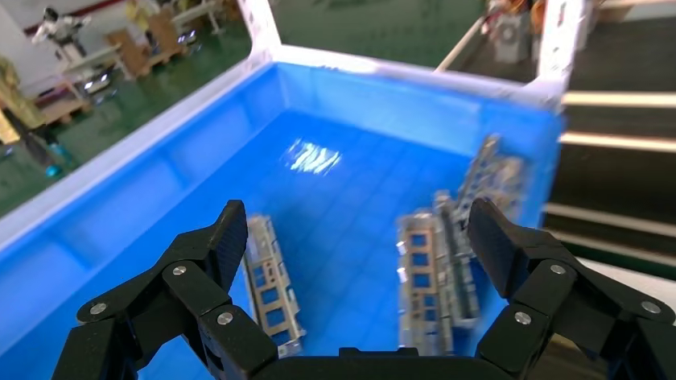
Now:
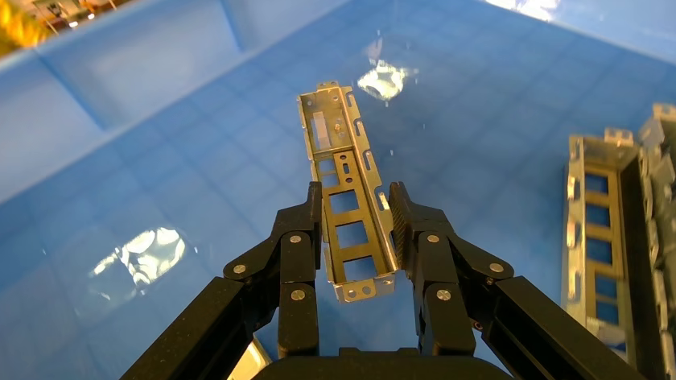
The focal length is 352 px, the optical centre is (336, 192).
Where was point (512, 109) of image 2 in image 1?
[367, 198]
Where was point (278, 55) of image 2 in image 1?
[204, 186]
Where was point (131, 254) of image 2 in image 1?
hidden
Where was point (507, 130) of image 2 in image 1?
[366, 214]
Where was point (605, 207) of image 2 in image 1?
[424, 253]
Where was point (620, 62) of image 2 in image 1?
[426, 155]
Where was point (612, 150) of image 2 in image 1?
[423, 219]
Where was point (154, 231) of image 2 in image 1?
hidden
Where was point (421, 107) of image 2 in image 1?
[311, 208]
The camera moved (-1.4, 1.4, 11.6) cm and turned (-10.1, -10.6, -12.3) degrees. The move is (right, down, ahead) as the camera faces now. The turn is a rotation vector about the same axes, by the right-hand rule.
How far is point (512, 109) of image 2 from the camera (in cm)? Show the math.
Match in image 1: (367, 198)
Lens distortion: small
Without the rotation = (367, 198) rotated by (10.1, 10.6, 12.3) degrees = (440, 149)
Disparity in x = 440 - 512 = -72 px
Pixels from centre = 440 - 336 = 104 px
Depth = (focal length * move right - pixels from centre * move ahead) / disparity = (352 * (-1.4) - 104 * 11.6) / (-72) = (-492.8 - 1206.4) / (-72) = -1699.2 / (-72) = 23.6 cm
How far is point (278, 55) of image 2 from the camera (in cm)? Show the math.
Match in image 1: (204, 186)
Lens distortion: small
Without the rotation = (204, 186) rotated by (10.1, 10.6, 12.3) degrees = (282, 105)
Disparity in y = 105 - 55 = 50 px
Pixels from centre = 105 - 192 = -87 px
Depth = (focal length * move down - pixels from centre * move ahead) / disparity = (352 * 1.4 - (-87) * 11.6) / 50 = (492.8 - (-1009.2)) / 50 = 1502 / 50 = 30.0 cm
